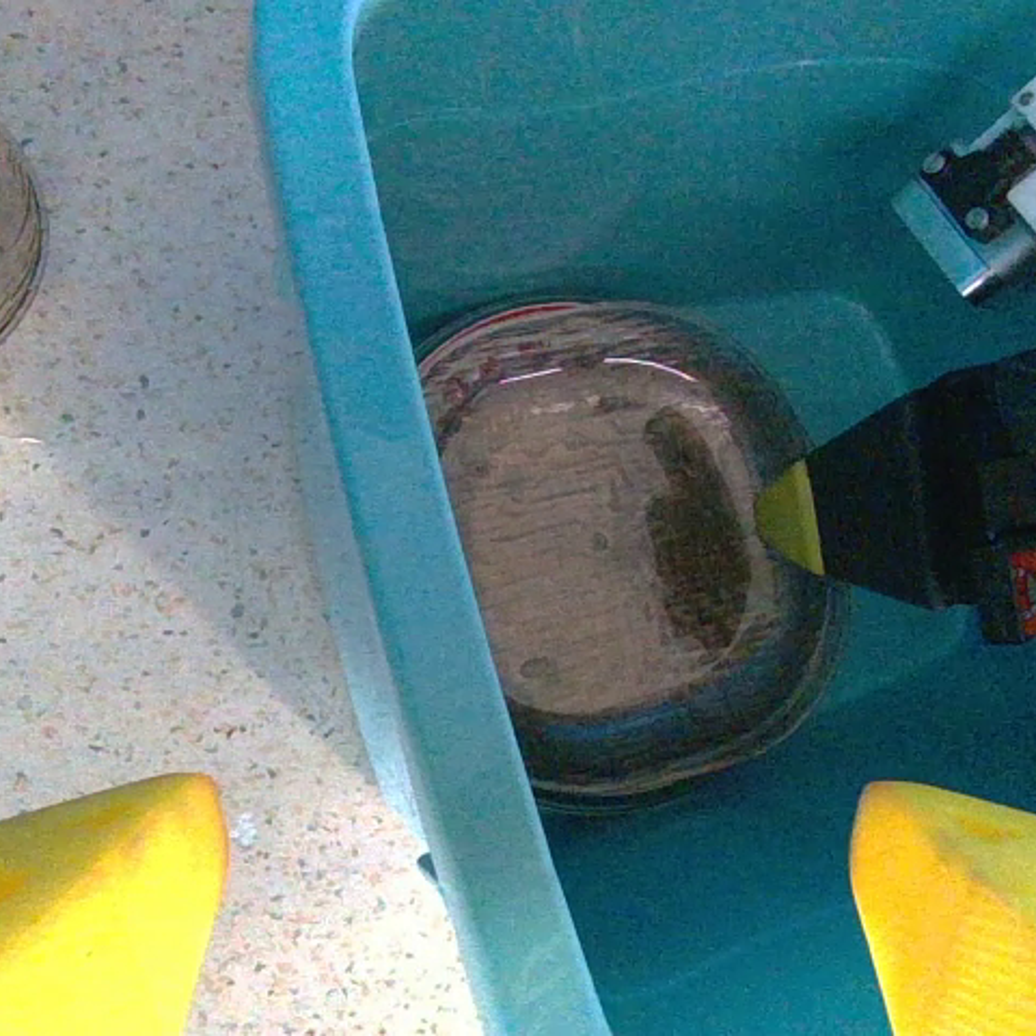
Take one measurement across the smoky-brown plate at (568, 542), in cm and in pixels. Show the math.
Real span: about 16.8 cm
Opposite edges: (581, 300), (710, 770)
Span in the image = sqrt((710 - 581)^2 + (770 - 300)^2) = 487 px
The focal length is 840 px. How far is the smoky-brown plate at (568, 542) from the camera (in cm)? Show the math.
Distance = focal length * real span / span in the image = 840 * 16.8 / 487 = 29.0 cm
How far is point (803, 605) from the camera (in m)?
0.299
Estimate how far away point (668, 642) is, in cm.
28.9
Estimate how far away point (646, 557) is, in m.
0.294
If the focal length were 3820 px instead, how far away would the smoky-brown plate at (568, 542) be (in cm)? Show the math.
Distance = focal length * real span / span in the image = 3820 * 16.8 / 487 = 131.8 cm
